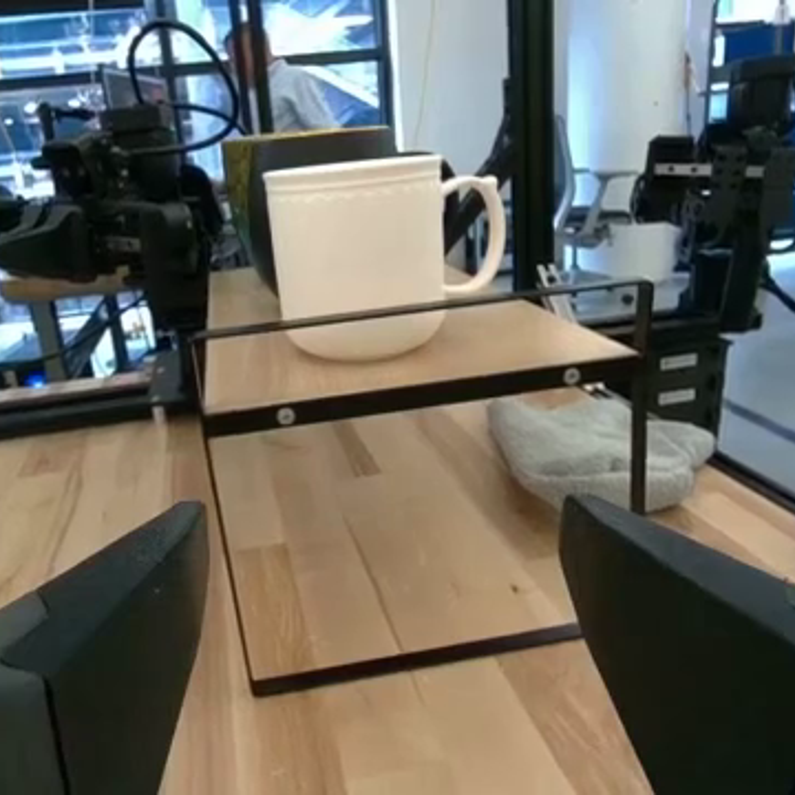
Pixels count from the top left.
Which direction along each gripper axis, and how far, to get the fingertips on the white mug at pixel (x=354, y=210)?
8 mm right; 27 mm up; 246 mm forward

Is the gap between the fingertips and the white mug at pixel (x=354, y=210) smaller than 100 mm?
No

